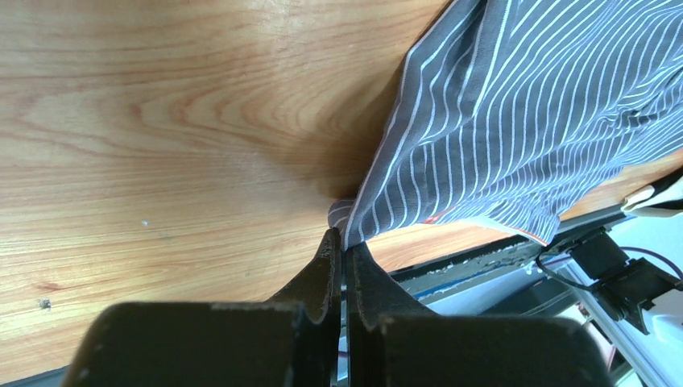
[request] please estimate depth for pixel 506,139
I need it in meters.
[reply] It's roughly 0.159 meters from the lens.
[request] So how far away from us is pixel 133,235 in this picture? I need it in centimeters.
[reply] Depth: 12.6 centimeters.
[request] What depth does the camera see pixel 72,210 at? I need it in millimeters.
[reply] Roughly 106 millimeters.
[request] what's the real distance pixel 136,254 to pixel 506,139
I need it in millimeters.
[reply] 165 millimeters or so.
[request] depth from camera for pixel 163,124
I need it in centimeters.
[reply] It's roughly 9.6 centimeters from the lens.
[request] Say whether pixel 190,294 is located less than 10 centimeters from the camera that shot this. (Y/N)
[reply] N.
